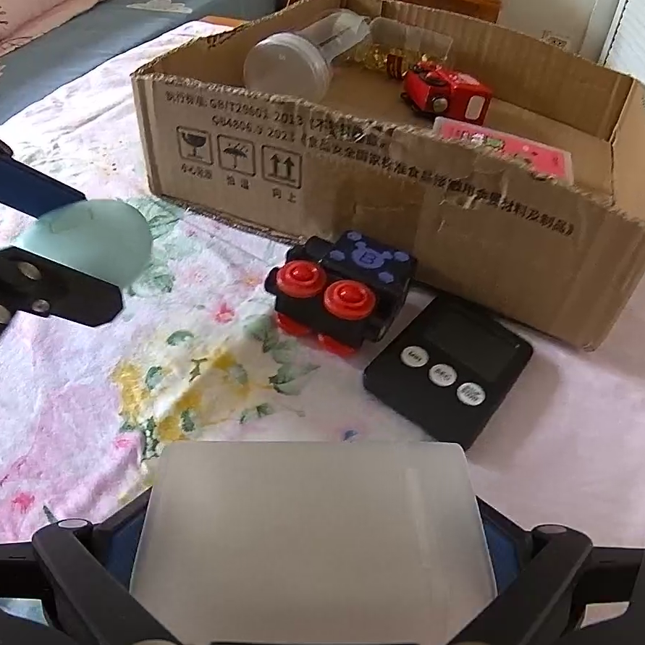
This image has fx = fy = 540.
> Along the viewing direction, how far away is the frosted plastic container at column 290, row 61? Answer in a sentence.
From the viewpoint of this photo, the frosted plastic container at column 290, row 61 is 281 mm away.
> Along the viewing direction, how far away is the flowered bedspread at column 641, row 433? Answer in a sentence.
From the viewpoint of this photo, the flowered bedspread at column 641, row 433 is 213 mm away.
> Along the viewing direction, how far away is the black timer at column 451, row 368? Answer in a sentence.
From the viewpoint of this photo, the black timer at column 451, row 368 is 219 mm away.
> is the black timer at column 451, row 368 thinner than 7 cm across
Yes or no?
Yes.
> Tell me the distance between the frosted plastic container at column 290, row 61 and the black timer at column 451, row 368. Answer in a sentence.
The distance of the frosted plastic container at column 290, row 61 from the black timer at column 451, row 368 is about 204 mm.
